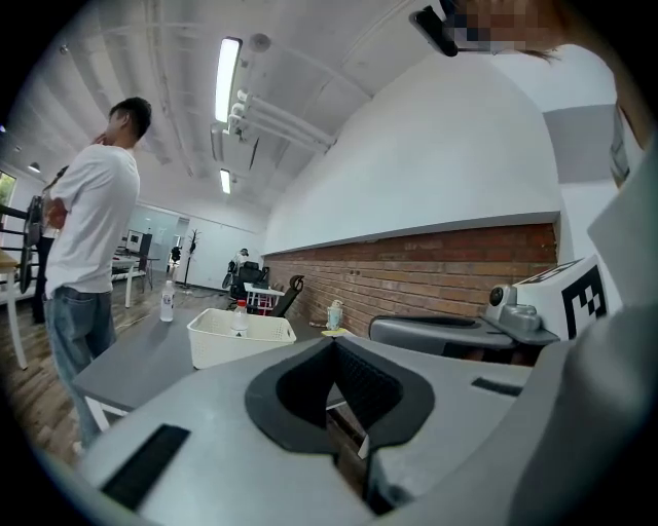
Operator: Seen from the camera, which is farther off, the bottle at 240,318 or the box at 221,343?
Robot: The bottle
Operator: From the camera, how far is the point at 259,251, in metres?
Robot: 4.96 meters
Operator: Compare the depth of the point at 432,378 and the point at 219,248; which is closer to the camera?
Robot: The point at 432,378
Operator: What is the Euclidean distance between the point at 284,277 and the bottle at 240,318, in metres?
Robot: 2.15 meters
